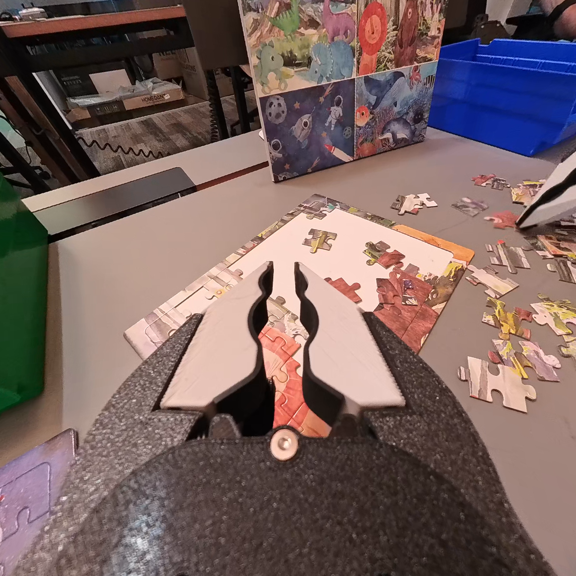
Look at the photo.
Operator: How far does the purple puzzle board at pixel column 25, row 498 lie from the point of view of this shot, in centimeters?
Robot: 15.1
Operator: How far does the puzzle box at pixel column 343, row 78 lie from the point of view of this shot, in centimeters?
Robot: 34.4
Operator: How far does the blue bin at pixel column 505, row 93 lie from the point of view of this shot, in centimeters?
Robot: 36.9
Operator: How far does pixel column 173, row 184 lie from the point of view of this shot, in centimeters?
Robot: 41.4
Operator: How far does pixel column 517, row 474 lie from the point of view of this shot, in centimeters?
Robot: 14.5
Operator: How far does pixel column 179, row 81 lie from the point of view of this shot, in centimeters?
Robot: 333.8
